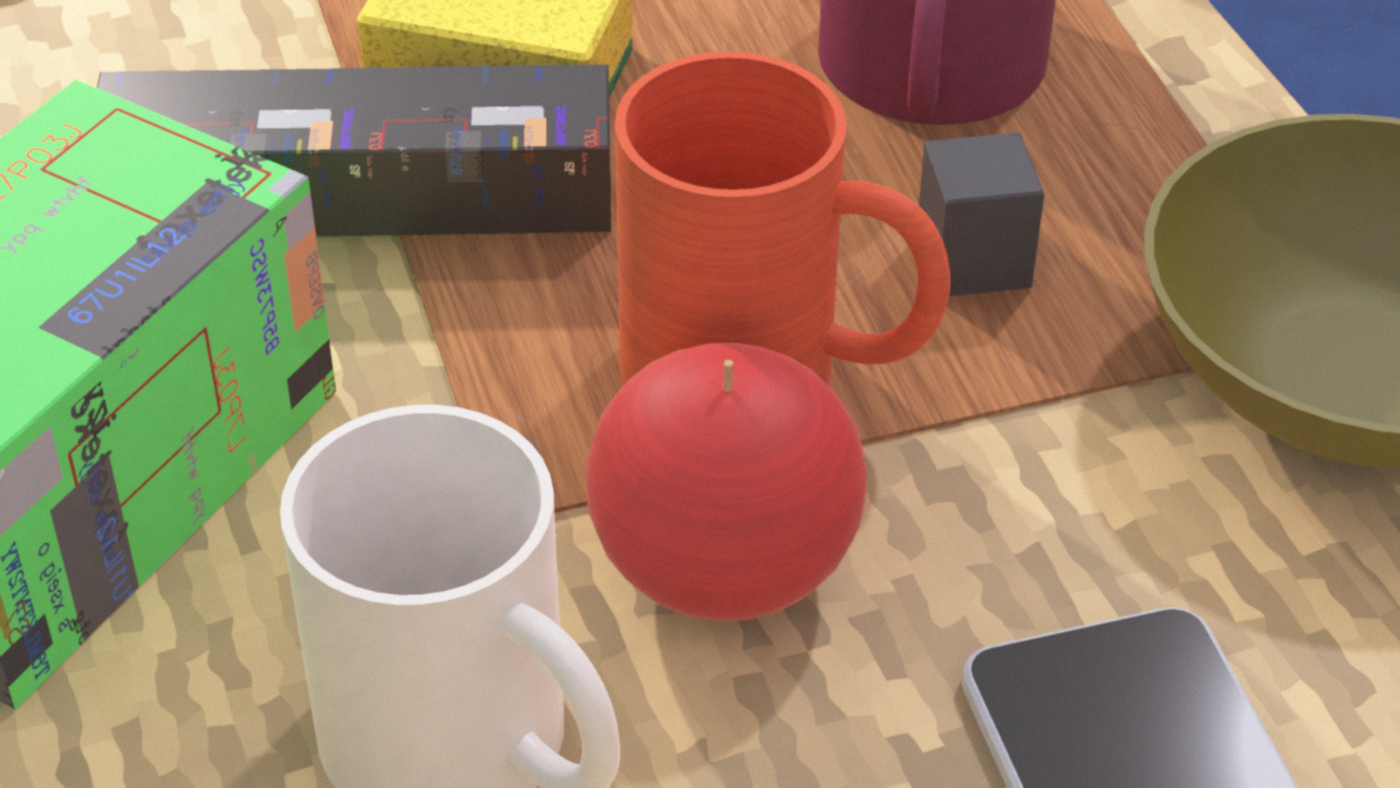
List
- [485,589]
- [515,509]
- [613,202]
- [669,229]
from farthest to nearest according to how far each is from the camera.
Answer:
1. [613,202]
2. [669,229]
3. [515,509]
4. [485,589]

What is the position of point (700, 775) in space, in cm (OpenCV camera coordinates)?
(0.0, 10.8, 71.0)

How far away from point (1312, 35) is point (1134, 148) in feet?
4.682

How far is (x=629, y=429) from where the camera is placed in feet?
2.341

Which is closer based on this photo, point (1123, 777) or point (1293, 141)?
point (1123, 777)

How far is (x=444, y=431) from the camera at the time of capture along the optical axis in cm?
68.1

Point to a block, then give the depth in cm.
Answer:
(984, 210), 82.3 cm

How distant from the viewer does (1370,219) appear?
2.786ft

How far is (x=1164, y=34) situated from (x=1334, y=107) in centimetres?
128.6

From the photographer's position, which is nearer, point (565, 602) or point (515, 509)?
point (515, 509)

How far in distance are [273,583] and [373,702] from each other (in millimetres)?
111

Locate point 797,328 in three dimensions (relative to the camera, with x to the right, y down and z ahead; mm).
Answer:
(30, -20, 773)

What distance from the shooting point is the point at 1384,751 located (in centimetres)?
71.8

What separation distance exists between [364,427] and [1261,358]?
313mm

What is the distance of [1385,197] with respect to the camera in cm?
84.7

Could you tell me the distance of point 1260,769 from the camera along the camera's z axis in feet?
2.305

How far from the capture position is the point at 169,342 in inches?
28.41

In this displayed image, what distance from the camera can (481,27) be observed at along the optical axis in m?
0.894
